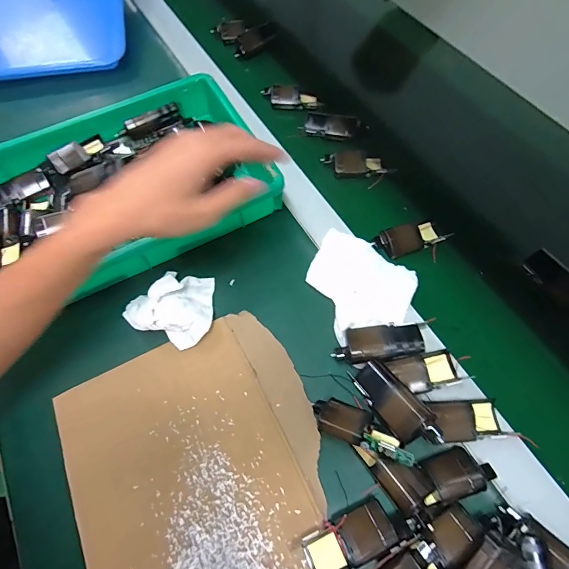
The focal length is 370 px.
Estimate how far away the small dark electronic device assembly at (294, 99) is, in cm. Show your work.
Edge pixels: (262, 95), (317, 98)
Physical size ≈ 8.8 cm
Size in pixels = sqrt((317 - 262)^2 + (98 - 95)^2) = 55 px
Distance = focal length * physical size / size in pixels = 370 * 8.8 / 55 = 59.2 cm
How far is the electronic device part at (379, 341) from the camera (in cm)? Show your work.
Edge pixels: (331, 354), (424, 344)
Physical size ≈ 9.9 cm
Size in pixels = sqrt((424 - 331)^2 + (354 - 344)^2) = 94 px
Distance = focal length * physical size / size in pixels = 370 * 9.9 / 94 = 39.0 cm
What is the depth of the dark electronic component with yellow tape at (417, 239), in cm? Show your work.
Edge pixels: (373, 238), (445, 240)
Physical size ≈ 8.9 cm
Size in pixels = sqrt((445 - 373)^2 + (240 - 238)^2) = 72 px
Distance = focal length * physical size / size in pixels = 370 * 8.9 / 72 = 45.7 cm
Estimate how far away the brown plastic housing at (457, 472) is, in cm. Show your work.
Edge pixels: (424, 502), (496, 474)
Physical size ≈ 6.8 cm
Size in pixels = sqrt((496 - 424)^2 + (502 - 474)^2) = 77 px
Distance = focal length * physical size / size in pixels = 370 * 6.8 / 77 = 32.7 cm
